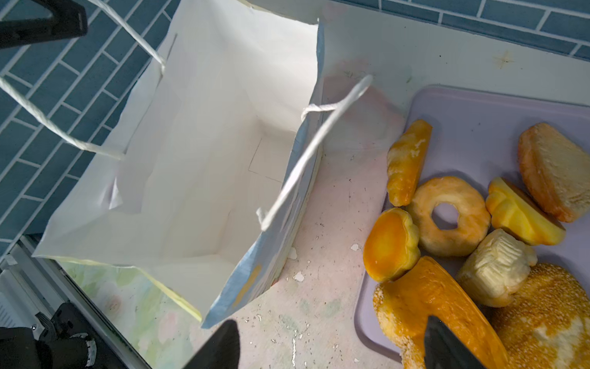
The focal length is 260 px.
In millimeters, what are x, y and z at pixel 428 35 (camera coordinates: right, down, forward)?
(242, -251, 439)

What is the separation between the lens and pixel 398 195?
1.028 ft

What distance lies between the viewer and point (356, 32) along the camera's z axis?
0.494 m

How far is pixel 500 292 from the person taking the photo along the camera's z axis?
0.244 m

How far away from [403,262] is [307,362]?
19.1 cm

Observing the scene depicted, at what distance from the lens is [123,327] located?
0.482 meters

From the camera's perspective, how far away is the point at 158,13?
64.5 centimetres

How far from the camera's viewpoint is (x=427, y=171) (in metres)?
0.374

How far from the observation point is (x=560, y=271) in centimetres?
26.3

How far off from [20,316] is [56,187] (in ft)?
0.792

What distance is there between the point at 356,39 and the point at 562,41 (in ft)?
1.080

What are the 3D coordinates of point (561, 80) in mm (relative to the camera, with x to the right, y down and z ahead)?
(403, -149, 344)

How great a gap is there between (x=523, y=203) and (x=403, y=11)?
0.405 metres

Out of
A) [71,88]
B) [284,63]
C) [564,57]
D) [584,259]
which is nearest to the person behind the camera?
[284,63]

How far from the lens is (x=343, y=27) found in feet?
1.664

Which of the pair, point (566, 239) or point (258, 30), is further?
point (566, 239)

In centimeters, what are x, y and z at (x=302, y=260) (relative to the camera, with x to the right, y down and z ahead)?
(1.4, 11.0, 40.4)

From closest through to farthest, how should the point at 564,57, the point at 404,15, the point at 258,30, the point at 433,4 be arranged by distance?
the point at 258,30, the point at 564,57, the point at 433,4, the point at 404,15

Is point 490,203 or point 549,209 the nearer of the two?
point 549,209

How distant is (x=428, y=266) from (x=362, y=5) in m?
0.502

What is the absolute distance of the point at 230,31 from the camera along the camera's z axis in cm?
23.6

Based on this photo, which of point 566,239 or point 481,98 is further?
point 481,98

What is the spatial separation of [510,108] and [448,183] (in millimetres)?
161
